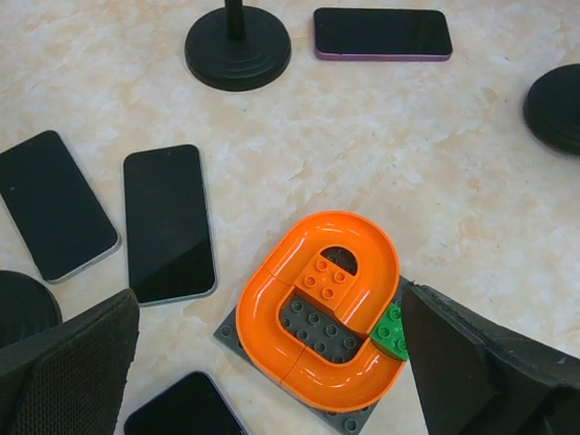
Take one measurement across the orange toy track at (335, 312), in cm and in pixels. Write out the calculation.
True size ≈ 13.6 cm
Edges: (280, 384), (390, 242)
Apparent size = √((390 - 280)² + (384 - 242)²) = 180 px
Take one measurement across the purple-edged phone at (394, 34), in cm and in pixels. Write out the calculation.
True size ≈ 14.5 cm
Edges: (315, 33), (448, 35)
Apparent size = √((448 - 315)² + (35 - 33)²) = 133 px
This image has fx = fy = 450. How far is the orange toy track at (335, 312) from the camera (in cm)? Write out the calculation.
Depth = focal length × true size / apparent size = 450 × 13.6 / 180 = 34.0 cm
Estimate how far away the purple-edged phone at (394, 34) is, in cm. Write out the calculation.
Depth = focal length × true size / apparent size = 450 × 14.5 / 133 = 49.1 cm
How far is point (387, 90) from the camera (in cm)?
46.0
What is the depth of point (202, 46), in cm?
46.4
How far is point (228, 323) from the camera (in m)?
0.349
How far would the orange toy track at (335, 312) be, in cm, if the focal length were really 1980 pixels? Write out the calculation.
Depth = focal length × true size / apparent size = 1980 × 13.6 / 180 = 149.6 cm
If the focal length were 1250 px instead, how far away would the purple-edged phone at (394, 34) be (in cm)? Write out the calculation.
Depth = focal length × true size / apparent size = 1250 × 14.5 / 133 = 136.3 cm
